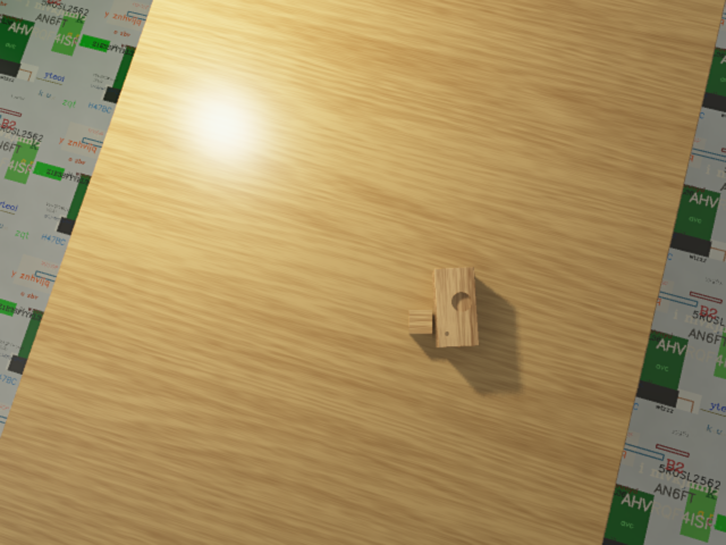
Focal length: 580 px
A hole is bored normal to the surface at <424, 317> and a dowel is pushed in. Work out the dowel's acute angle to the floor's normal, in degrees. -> 0
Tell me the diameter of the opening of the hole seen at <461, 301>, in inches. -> 0.9
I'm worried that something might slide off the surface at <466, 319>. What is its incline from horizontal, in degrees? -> 0
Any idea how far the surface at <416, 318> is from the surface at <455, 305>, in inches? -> 1.9
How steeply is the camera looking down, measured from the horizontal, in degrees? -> 82
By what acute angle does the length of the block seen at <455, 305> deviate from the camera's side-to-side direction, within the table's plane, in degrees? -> 88
